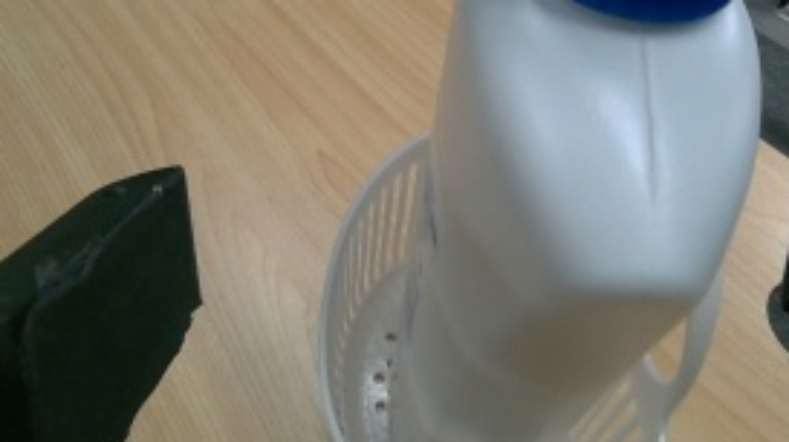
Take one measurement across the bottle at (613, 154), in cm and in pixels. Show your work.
True size ≈ 5.2 cm
Opposite edges: (436, 126), (750, 177)
Size in the image = √((750 - 436)² + (177 - 126)²) = 318 px
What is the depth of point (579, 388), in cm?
12.3
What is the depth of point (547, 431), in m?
0.153
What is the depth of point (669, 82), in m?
0.089
